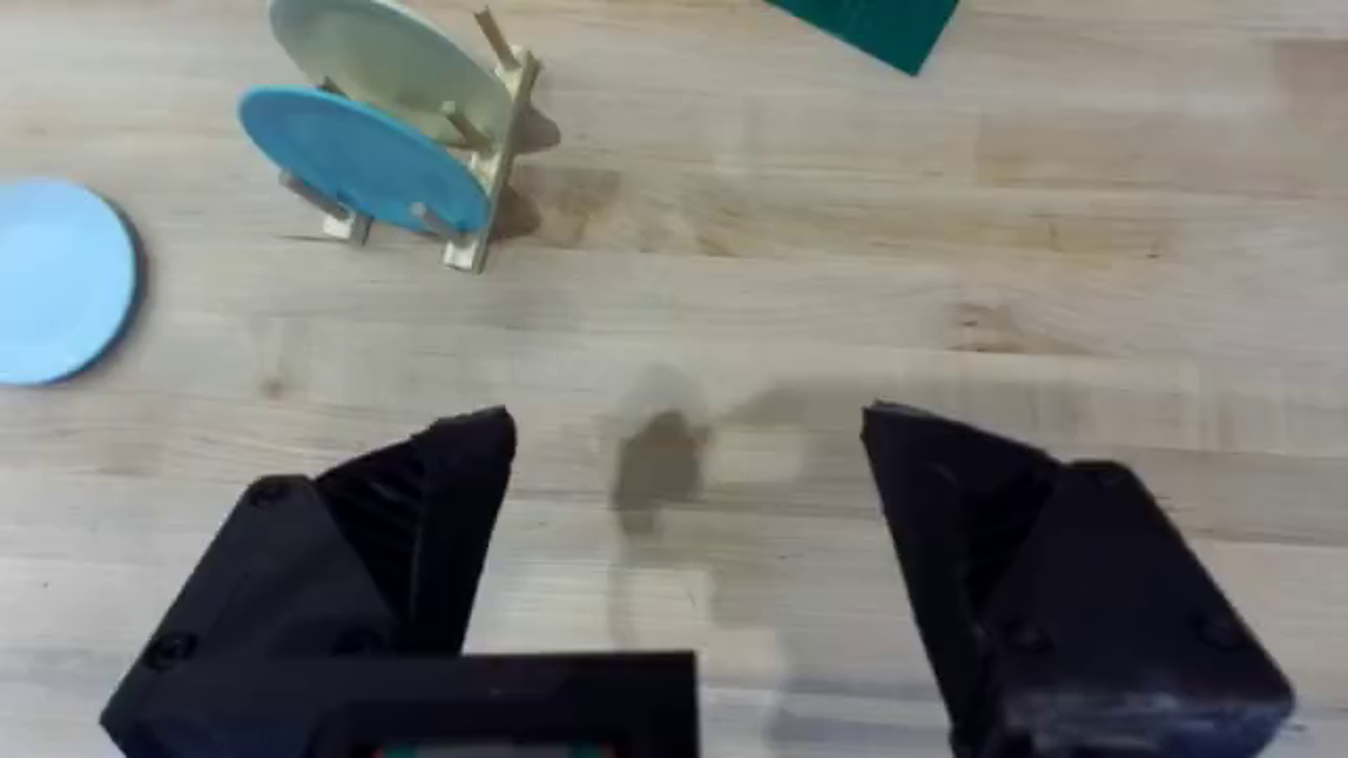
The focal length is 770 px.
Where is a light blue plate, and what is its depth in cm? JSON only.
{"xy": [51, 278], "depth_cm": 42.5}
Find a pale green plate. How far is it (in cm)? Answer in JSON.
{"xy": [390, 51], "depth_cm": 35.4}
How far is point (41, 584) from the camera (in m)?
0.411
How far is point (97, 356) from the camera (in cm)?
42.2
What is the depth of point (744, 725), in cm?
39.0
